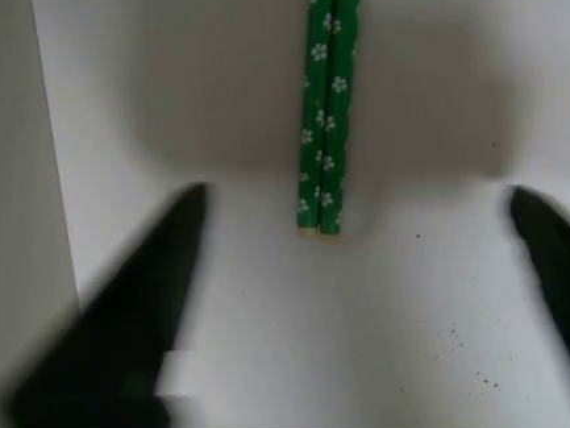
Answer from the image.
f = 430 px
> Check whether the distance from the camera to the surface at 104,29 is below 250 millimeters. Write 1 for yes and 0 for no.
1
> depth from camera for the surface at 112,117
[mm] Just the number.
146
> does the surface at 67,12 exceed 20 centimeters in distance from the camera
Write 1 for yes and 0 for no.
0
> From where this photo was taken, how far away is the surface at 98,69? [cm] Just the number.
14
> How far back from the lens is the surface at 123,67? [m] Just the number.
0.14
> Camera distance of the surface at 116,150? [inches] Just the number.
6
